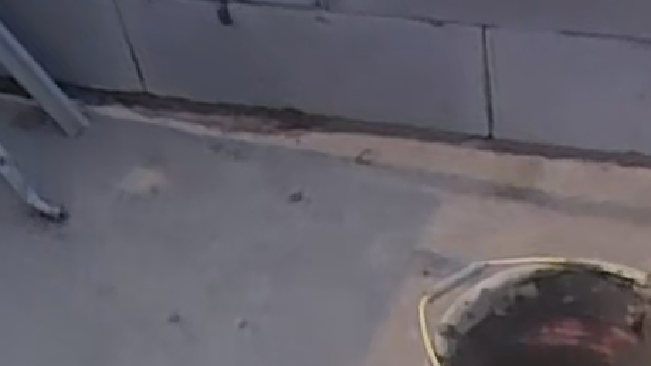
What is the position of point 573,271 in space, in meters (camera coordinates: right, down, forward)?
(0.271, 0.096, 1.147)

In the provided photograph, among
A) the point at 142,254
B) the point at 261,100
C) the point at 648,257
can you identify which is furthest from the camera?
the point at 261,100

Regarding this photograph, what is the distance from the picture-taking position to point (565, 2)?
146.3 centimetres

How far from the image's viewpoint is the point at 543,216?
4.916ft

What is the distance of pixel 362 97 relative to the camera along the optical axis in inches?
67.65

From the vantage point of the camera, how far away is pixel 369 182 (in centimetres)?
168.2

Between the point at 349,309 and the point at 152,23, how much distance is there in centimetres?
63.2

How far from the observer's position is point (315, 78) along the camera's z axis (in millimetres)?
1731

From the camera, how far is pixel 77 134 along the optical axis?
6.401 ft

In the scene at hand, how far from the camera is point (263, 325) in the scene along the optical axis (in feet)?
4.677

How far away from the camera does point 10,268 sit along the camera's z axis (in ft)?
5.307

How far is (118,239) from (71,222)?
4.08 inches

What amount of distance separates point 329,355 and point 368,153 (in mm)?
452

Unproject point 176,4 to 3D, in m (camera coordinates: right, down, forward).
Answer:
(-0.230, -0.278, 1.759)

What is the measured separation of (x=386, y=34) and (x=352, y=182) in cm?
23.3

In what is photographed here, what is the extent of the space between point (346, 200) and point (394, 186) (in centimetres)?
8.2

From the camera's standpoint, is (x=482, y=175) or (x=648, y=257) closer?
(x=648, y=257)

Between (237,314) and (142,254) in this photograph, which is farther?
(142,254)

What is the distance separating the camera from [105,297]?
1.525 metres

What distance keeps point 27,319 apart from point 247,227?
32.4cm

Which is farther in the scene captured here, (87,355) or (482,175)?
(482,175)

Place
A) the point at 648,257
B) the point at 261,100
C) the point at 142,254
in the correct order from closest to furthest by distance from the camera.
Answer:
1. the point at 648,257
2. the point at 142,254
3. the point at 261,100

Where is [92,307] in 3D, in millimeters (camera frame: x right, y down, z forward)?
(-317, 172, 1512)
